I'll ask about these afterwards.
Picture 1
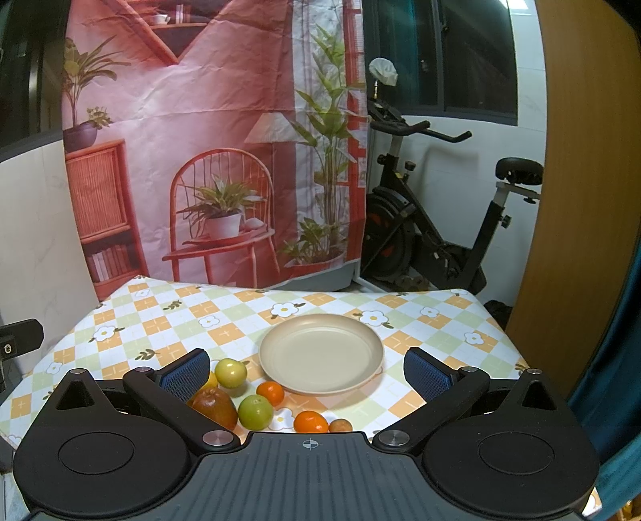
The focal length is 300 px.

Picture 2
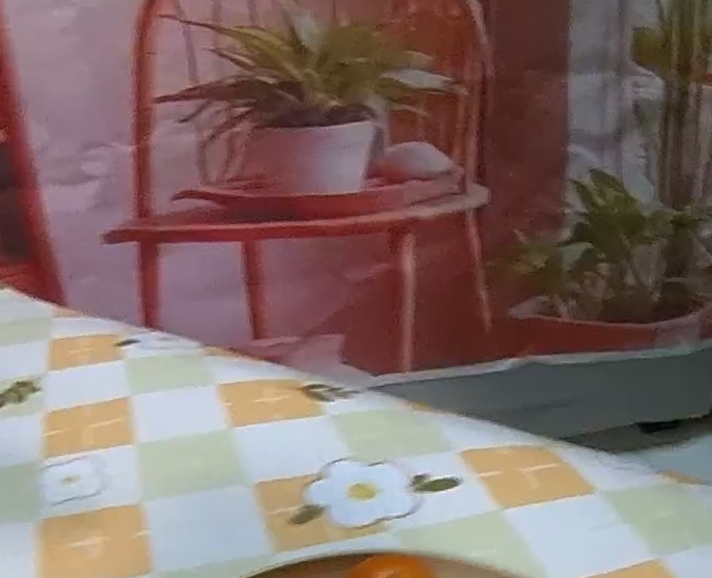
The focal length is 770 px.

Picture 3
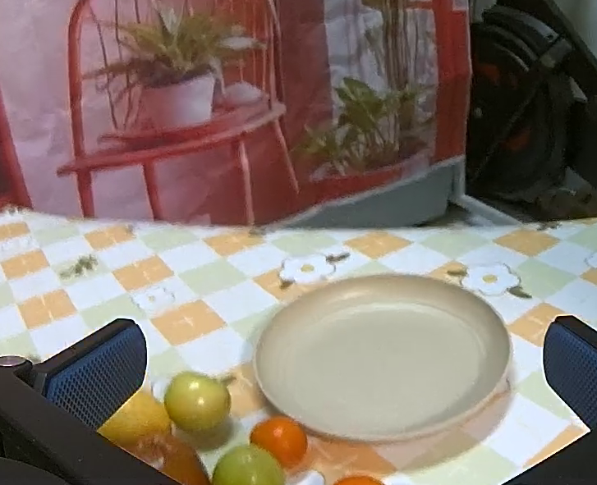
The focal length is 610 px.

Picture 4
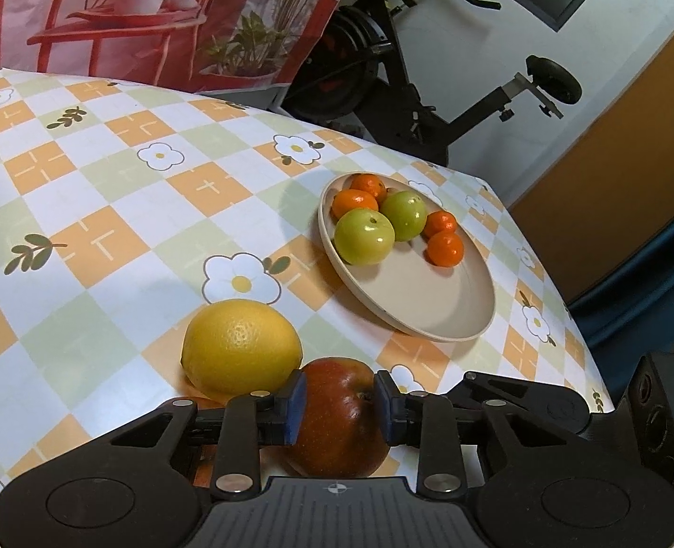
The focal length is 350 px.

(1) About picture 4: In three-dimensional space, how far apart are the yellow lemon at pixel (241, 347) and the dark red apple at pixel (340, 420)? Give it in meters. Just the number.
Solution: 0.054
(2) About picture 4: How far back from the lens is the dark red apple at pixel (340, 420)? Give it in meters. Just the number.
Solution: 0.129
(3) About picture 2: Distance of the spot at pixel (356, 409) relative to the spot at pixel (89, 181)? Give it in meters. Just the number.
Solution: 0.531
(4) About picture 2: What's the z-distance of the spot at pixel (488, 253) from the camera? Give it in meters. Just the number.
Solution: 0.991
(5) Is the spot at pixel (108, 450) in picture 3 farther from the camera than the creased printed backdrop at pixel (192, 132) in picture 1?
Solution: No.
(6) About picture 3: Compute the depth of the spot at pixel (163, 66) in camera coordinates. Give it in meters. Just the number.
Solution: 1.031
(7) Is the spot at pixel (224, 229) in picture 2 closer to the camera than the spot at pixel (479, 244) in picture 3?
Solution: No.
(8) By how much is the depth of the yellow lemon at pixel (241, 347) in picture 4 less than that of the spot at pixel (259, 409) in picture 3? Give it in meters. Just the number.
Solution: 0.298
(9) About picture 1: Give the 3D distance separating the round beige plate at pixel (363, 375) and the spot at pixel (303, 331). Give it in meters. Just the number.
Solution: 0.145
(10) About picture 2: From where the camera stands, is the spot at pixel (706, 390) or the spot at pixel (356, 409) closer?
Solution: spot at pixel (356, 409)
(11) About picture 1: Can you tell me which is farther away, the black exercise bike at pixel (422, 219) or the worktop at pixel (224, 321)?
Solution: black exercise bike
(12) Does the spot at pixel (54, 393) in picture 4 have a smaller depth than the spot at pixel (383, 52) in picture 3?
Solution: Yes.
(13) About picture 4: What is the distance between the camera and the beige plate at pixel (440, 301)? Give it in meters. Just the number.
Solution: 0.317
